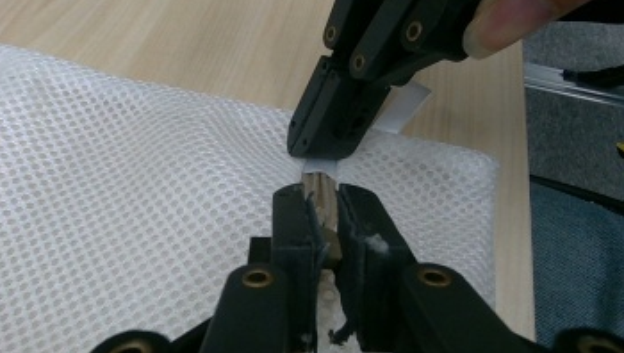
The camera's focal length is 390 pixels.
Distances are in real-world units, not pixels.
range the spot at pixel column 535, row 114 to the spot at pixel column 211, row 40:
1205 mm
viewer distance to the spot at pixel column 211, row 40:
197 mm
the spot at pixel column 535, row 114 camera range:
1169 mm
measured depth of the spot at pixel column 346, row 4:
129 mm
